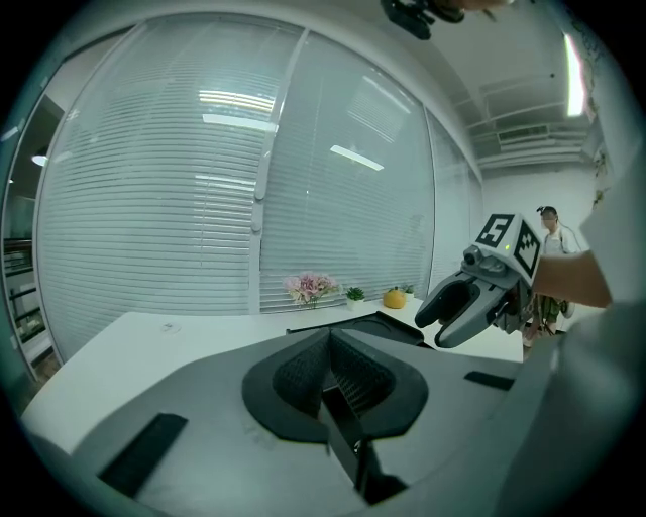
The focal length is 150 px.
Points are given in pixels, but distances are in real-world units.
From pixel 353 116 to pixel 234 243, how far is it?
0.767 meters

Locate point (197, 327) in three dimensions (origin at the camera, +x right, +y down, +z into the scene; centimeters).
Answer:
(-32.8, 18.3, 30.7)

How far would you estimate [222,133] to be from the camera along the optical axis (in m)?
0.357

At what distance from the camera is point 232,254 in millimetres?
419

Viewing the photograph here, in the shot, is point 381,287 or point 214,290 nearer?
point 214,290

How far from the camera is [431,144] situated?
32.93 inches

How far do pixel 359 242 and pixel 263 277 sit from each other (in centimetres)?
40.1

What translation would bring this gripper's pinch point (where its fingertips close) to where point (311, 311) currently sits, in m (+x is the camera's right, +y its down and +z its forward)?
(-0.051, 0.138, 0.406)

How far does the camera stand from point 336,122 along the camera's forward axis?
1.755 feet

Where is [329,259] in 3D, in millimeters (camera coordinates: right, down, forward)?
(22, 7, 576)

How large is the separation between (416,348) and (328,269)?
1.682ft

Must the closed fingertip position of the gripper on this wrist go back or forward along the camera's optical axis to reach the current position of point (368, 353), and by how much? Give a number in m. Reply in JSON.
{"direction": "back", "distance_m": 0.041}

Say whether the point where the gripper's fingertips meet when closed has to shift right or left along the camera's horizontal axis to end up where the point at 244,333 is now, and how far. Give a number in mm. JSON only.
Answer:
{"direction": "left", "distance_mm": 208}

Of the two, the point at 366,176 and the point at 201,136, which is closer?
the point at 201,136

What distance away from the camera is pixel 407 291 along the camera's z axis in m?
0.671

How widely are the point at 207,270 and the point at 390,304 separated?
67.2cm

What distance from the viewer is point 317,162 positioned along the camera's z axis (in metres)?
0.521

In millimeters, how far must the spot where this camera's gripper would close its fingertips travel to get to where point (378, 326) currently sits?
257

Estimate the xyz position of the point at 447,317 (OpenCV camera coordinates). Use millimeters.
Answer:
(197, 97, 194)

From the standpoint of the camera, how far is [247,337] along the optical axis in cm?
32.4

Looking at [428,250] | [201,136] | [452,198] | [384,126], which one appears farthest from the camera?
[452,198]

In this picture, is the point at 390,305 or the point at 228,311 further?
the point at 390,305

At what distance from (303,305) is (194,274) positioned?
36.9cm

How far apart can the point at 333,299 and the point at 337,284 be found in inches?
3.31

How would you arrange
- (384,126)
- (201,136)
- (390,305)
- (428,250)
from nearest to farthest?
(201,136)
(390,305)
(384,126)
(428,250)

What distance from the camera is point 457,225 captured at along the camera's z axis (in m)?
1.061

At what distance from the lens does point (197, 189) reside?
35.2cm
